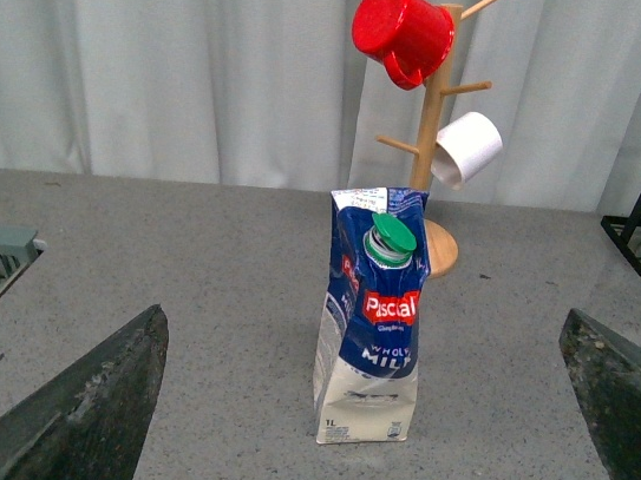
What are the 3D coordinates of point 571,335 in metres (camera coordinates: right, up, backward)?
(0.052, -0.020, -0.097)

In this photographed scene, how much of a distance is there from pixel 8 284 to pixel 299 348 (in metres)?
0.334

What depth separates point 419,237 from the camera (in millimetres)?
292

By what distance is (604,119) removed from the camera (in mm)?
645

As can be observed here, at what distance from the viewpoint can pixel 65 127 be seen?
2.308 feet

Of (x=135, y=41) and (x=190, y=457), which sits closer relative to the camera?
(x=190, y=457)

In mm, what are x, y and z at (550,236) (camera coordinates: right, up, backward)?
(324, 5, -663)

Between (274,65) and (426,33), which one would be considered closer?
(426,33)

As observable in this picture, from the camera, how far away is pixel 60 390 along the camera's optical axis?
0.234ft

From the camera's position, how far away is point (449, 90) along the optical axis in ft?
1.583

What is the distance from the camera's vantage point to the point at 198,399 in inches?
15.97

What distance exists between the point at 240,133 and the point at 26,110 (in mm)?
314

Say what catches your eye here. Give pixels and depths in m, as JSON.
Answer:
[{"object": "milk", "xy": [370, 322], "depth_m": 0.285}, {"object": "red cup", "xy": [401, 31], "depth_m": 0.402}]

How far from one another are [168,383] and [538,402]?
0.333 meters

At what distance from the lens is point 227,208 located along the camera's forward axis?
0.673 metres

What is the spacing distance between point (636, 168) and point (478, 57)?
1.061 feet

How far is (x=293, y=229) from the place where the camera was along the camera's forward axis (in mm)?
636

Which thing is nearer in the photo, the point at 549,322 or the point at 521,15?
the point at 549,322
